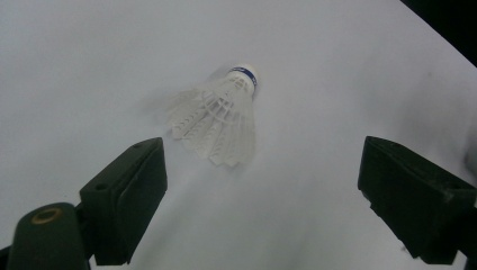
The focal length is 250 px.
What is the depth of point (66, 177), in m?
0.153
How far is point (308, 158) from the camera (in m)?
0.210
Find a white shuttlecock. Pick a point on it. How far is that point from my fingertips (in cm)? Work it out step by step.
Where the fingertips would meet: at (259, 151), depth ≈ 11.4 cm
White shuttlecock: at (222, 116), depth ≈ 19.9 cm
Forward = object depth − fingertip depth = 19.9 − 11.4 = 8.5 cm
Right of the fingertips ≈ -2.3 cm
Down from the fingertips ≈ -2.3 cm
Distance = √(forward² + right² + down²) = √(8.5² + (-2.3)² + (-2.3)²) = 9.1 cm
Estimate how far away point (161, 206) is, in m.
0.163
